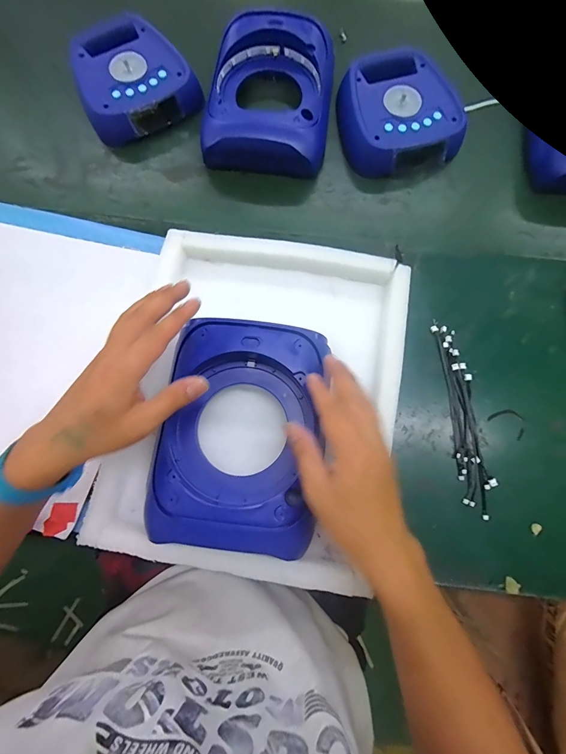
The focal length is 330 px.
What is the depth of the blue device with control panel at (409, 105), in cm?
48.4
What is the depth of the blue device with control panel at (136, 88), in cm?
49.2
